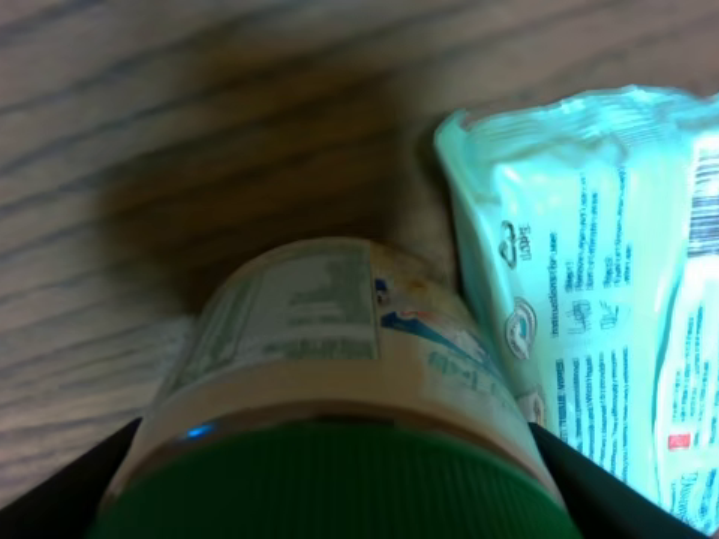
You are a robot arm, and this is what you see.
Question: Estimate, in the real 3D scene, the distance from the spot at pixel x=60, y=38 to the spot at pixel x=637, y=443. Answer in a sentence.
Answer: The vector from the spot at pixel x=60, y=38 to the spot at pixel x=637, y=443 has a length of 0.149 meters.

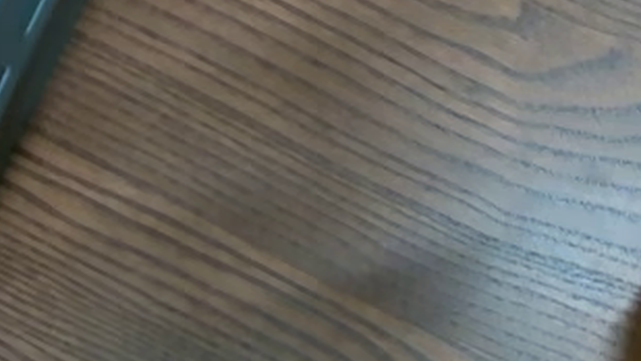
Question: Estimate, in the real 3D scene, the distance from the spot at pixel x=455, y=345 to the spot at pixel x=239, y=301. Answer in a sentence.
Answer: The vector from the spot at pixel x=455, y=345 to the spot at pixel x=239, y=301 has a length of 0.078 meters.

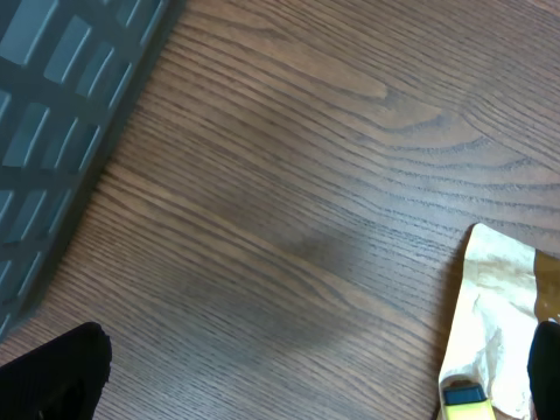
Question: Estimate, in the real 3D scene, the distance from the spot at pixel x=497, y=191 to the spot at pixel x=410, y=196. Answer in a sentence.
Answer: The vector from the spot at pixel x=497, y=191 to the spot at pixel x=410, y=196 has a length of 0.056 meters.

